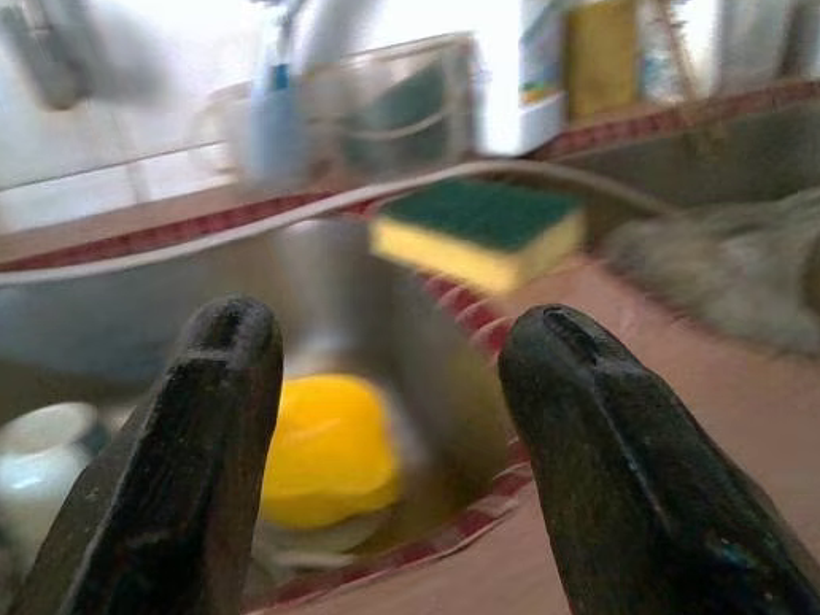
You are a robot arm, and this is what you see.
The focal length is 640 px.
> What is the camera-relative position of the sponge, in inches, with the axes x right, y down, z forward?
(3.0, -1.2, 13.2)
